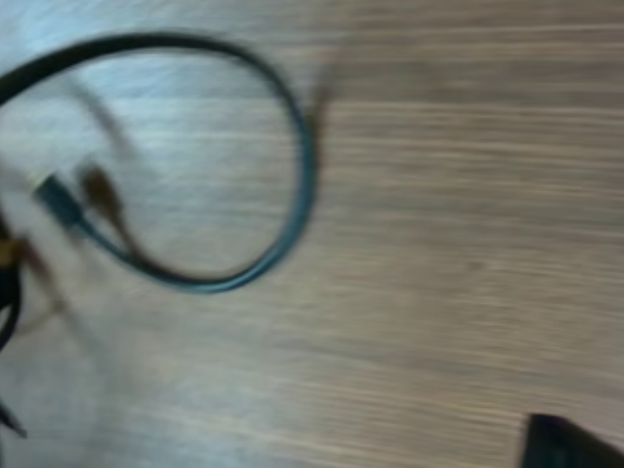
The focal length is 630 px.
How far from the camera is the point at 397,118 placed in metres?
0.221

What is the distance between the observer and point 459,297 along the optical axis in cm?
23.2

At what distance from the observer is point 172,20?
0.234 m

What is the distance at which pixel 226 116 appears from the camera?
0.782ft

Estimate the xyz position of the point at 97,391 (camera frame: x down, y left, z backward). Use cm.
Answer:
(7.6, 10.3, -29.4)

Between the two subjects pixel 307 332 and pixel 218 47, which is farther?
pixel 307 332

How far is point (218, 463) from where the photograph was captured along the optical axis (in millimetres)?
284

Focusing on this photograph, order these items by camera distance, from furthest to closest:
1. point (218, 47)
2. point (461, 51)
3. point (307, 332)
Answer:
point (307, 332)
point (218, 47)
point (461, 51)

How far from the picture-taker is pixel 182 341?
0.272m

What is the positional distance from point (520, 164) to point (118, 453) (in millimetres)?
226

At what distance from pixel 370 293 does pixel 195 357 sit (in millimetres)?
85

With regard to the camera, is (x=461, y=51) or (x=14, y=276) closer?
(x=461, y=51)

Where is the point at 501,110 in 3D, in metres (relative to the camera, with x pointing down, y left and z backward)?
(-0.041, -0.062, -0.211)

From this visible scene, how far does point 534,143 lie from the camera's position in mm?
211

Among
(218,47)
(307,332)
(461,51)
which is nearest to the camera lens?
(461,51)

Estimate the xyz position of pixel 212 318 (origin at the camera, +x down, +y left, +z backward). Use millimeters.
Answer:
(36, 43, -264)

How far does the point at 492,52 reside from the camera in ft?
0.678

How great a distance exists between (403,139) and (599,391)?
11.2 centimetres

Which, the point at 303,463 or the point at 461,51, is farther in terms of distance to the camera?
the point at 303,463

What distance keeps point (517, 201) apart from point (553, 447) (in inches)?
5.48

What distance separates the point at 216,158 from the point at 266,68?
41 mm

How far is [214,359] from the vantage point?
10.61 inches

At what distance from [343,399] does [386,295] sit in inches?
1.95
